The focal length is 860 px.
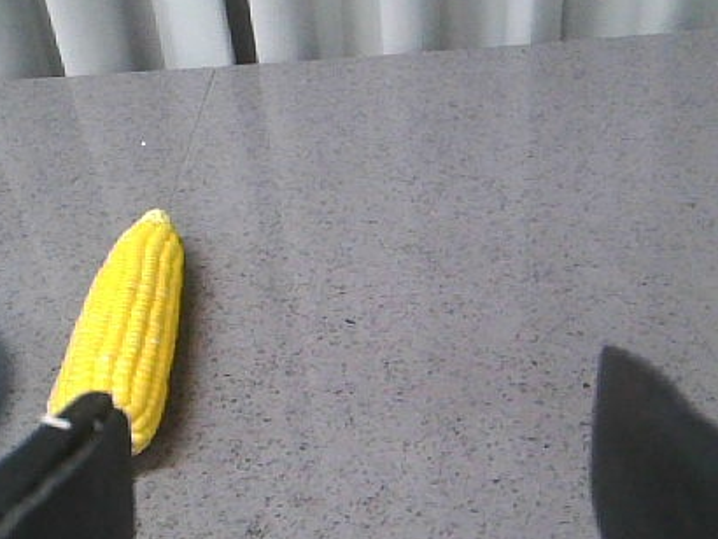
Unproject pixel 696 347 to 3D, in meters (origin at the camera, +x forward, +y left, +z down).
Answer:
(0.436, -0.167, 0.038)

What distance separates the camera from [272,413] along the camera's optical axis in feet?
1.376

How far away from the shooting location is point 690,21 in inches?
30.26

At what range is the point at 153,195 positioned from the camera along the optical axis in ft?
1.934

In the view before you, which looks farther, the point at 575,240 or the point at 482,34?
the point at 482,34

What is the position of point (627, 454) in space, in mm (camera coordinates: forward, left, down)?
(106, -32, 22)

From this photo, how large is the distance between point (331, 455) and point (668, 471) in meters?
0.311

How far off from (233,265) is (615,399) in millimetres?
423

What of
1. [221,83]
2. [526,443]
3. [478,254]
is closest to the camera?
[526,443]

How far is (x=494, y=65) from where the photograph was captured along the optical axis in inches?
28.35

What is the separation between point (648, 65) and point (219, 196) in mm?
370

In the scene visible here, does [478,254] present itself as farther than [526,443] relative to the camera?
Yes

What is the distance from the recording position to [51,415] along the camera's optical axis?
15.45 inches

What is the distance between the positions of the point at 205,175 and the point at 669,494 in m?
0.538

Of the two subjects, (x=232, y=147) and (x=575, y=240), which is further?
(x=232, y=147)

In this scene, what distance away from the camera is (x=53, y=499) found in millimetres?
91

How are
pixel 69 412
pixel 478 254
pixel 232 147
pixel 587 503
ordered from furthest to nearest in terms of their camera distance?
pixel 232 147
pixel 478 254
pixel 587 503
pixel 69 412

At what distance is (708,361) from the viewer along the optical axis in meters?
0.427

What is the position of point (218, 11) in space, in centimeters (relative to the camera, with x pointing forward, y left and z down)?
(74.2, 12.4, -22.6)

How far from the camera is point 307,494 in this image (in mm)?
380

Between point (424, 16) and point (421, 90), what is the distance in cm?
9.9

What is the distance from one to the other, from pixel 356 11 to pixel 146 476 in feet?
1.618

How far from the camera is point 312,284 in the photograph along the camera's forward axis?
498 mm
